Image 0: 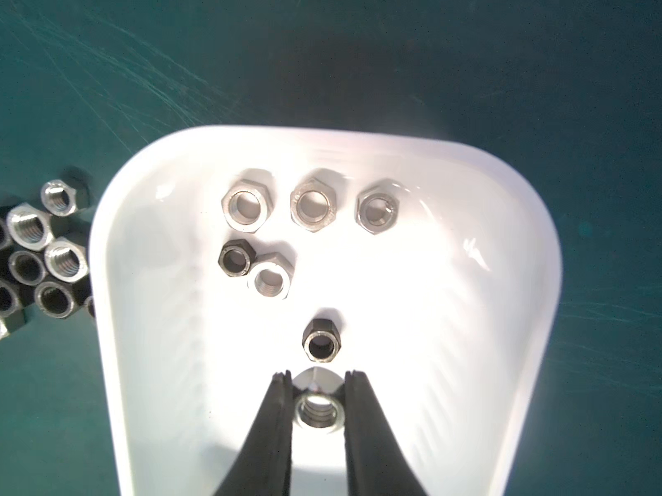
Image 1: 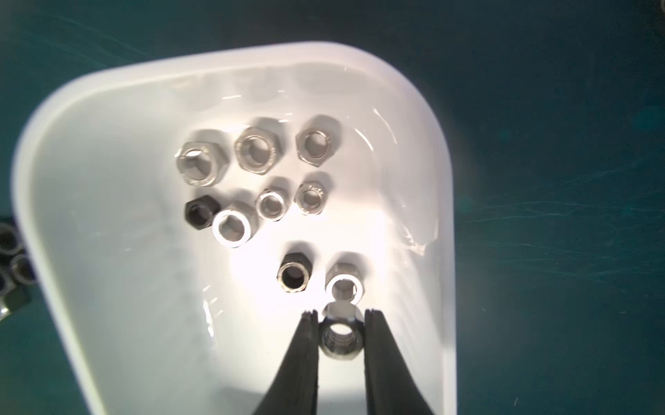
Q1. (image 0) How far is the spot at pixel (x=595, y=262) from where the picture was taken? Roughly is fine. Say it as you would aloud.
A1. Eighteen centimetres.

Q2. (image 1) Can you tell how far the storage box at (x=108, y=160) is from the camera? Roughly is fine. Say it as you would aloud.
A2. Eleven centimetres.

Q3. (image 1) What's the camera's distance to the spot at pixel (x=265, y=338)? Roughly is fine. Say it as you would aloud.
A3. Seventeen centimetres.

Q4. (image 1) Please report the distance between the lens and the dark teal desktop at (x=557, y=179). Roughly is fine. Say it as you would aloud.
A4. Fifteen centimetres.

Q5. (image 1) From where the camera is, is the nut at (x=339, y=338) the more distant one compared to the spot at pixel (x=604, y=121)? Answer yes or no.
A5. No.

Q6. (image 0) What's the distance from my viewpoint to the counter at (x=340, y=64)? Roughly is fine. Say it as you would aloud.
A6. Fourteen centimetres.

